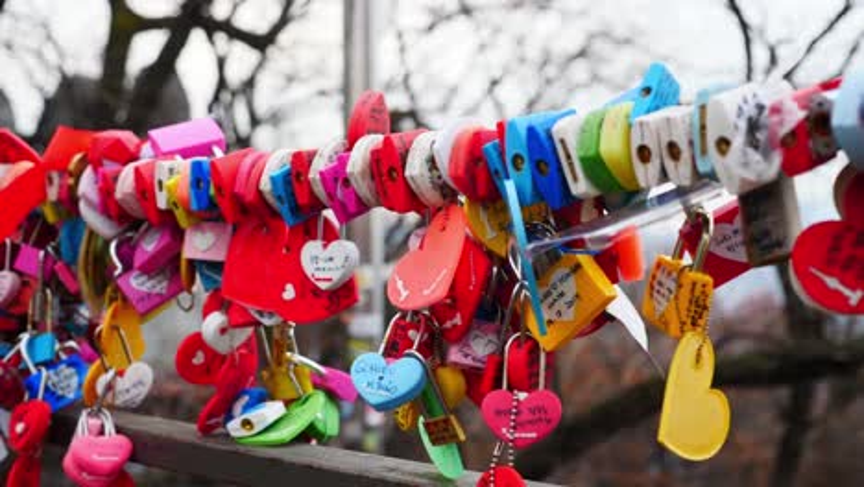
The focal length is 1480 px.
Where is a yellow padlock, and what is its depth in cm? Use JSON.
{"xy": [569, 299], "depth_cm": 84.0}
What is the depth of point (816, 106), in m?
0.708
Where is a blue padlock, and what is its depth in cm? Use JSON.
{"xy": [547, 165], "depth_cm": 81.6}
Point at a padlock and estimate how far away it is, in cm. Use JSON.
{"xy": [521, 406], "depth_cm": 84.1}
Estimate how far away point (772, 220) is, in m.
0.749
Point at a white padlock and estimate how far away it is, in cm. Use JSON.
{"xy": [571, 155], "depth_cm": 80.2}
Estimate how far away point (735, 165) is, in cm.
71.9
